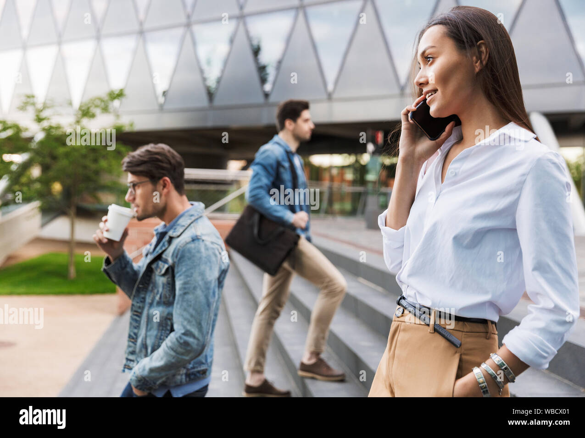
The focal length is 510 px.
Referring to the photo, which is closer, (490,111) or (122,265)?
(490,111)

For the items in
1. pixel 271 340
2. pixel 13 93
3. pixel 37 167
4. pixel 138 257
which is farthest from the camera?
pixel 13 93

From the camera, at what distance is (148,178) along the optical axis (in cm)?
233

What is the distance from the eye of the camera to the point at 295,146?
4.36 metres

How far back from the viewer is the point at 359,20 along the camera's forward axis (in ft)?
54.3

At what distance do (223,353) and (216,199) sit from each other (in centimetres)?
765

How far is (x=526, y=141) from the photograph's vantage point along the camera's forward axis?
1.31 meters

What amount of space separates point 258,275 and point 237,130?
13.1 meters

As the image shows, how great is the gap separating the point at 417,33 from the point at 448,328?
1.07 meters

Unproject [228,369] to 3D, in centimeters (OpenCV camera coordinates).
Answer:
(-66, 156, 523)

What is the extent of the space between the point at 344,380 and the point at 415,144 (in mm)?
2842

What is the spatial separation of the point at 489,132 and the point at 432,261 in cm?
40

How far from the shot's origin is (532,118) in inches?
548

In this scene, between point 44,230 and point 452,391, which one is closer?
point 452,391

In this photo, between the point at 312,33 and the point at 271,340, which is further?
the point at 312,33

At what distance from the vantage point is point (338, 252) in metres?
7.58

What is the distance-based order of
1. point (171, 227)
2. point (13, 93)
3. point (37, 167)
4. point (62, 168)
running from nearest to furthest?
point (171, 227)
point (62, 168)
point (37, 167)
point (13, 93)

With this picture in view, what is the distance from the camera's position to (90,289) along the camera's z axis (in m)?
13.5

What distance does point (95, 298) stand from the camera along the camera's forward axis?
40.2 ft

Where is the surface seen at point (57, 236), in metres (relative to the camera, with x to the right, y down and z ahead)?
(-11.48, 0.84, 24.77)

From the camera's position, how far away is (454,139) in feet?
5.17

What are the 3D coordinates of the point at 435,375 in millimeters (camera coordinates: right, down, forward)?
(388, 426, 1368)

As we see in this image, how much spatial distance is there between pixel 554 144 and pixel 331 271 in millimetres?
10965
